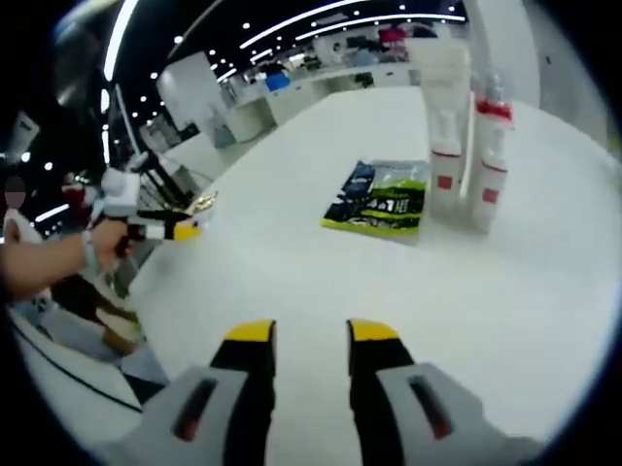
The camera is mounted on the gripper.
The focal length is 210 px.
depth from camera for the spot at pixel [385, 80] Approximately 158.1 cm.
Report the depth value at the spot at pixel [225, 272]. Approximately 24.9 cm.
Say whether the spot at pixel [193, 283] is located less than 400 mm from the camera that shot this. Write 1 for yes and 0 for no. 1
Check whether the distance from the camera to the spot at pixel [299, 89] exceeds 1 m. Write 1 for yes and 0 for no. 1
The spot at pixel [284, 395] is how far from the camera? Approximately 12.8 cm.
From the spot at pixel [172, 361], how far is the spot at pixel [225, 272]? Approximately 14.9 cm.
